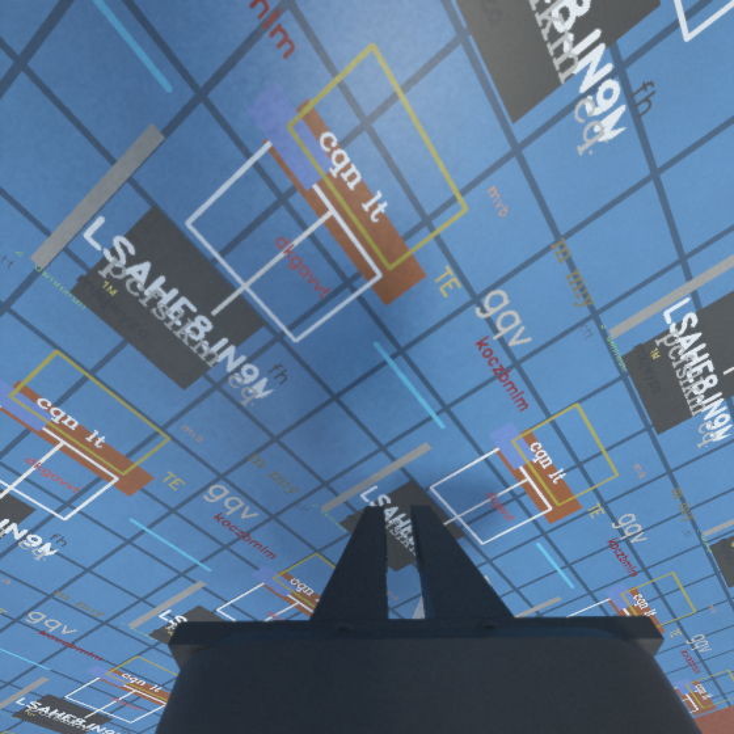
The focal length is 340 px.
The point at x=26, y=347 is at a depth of 13.0cm.
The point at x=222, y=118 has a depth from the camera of 10.2cm.
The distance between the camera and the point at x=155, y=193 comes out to 11.0cm.
